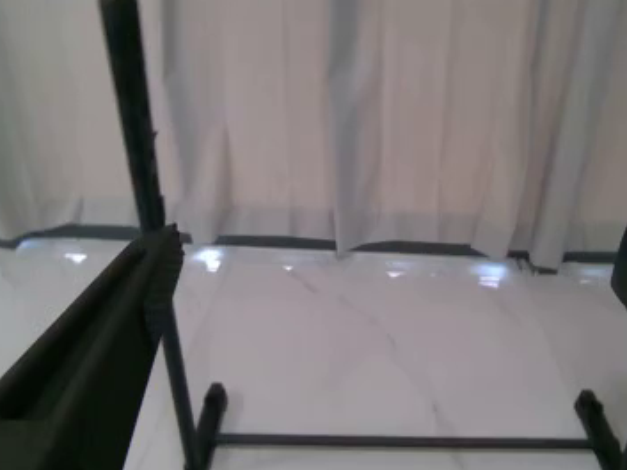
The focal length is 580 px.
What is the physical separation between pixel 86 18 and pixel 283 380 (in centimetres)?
98.1

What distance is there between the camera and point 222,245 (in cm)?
164.7

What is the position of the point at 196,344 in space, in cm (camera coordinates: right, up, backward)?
(-25.3, -24.4, -127.1)

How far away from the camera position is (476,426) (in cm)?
103.9

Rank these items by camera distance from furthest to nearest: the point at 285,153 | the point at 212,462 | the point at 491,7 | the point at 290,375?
1. the point at 285,153
2. the point at 491,7
3. the point at 290,375
4. the point at 212,462

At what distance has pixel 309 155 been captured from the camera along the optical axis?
1546 millimetres

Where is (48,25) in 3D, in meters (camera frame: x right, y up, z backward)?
(-0.638, 0.509, -1.450)

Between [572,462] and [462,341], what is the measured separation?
372mm

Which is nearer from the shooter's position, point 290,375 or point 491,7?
point 290,375

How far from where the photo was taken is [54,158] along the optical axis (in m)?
1.621

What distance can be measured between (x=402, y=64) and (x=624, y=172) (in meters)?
0.658

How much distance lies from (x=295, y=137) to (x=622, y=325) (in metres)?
0.939

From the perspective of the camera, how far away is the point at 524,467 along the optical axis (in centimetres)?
94.7

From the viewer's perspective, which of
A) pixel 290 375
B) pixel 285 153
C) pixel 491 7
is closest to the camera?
pixel 290 375

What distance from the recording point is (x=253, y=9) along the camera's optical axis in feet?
4.583

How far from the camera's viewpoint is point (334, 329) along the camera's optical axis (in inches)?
51.90

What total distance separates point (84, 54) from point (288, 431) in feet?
3.464

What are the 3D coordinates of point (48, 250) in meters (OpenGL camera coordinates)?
(-0.723, -0.046, -1.625)

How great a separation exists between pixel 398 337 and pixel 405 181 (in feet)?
1.543

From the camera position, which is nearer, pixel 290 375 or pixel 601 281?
pixel 290 375

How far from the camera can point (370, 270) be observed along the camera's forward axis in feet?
5.059

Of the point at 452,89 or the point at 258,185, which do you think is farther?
the point at 258,185

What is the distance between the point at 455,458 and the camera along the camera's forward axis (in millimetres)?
971
